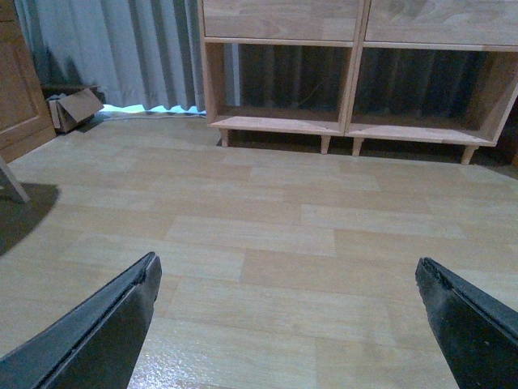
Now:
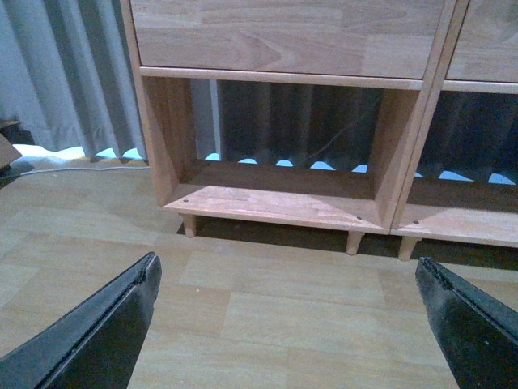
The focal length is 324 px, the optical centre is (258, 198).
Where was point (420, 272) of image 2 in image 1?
on the gripper
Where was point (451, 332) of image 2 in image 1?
on the gripper
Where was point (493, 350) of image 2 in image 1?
on the gripper
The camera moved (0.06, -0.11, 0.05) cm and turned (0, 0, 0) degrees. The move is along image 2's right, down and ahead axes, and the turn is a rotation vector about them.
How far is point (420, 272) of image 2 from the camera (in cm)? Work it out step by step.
Same point in image 1: it moves with the camera, so can't triangulate
Estimated depth ≈ 10.1 cm
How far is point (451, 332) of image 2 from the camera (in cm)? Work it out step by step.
Same point in image 1: it moves with the camera, so can't triangulate
Estimated depth ≈ 8.6 cm
